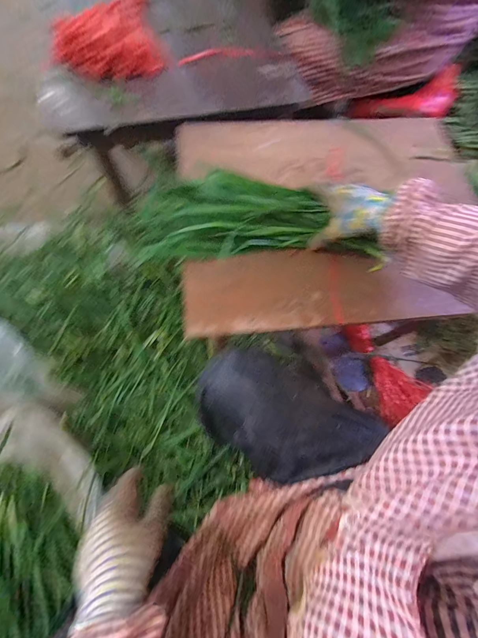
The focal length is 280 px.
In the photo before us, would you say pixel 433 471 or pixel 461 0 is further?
pixel 461 0

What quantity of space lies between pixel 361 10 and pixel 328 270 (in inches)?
26.33

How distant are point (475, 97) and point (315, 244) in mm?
1028

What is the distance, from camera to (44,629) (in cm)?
46.9

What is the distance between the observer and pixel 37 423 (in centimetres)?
62.8

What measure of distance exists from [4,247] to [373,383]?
109.8cm

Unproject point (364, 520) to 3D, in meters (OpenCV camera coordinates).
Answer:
(0.104, 0.166, 0.228)

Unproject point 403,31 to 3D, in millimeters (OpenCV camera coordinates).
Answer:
(398, -695, 669)

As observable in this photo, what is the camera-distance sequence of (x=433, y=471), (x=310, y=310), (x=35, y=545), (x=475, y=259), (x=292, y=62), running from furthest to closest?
(x=292, y=62) → (x=35, y=545) → (x=310, y=310) → (x=475, y=259) → (x=433, y=471)

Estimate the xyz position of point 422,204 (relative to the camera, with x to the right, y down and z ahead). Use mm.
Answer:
(240, -149, 360)

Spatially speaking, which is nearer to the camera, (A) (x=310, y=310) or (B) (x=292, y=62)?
(A) (x=310, y=310)

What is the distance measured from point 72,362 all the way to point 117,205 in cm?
50.7

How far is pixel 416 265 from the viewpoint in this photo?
1.276 ft

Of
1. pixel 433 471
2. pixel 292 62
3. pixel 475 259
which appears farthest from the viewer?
pixel 292 62

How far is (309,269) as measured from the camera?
1.594 ft

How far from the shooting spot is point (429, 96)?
768 mm

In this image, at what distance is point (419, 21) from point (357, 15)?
142mm

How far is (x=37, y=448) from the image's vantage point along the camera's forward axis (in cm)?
61.1

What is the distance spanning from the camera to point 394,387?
0.766 metres

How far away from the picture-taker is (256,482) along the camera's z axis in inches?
15.78

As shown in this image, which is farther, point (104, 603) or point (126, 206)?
point (126, 206)

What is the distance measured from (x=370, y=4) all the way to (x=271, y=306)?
2.472ft

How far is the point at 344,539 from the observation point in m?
0.229
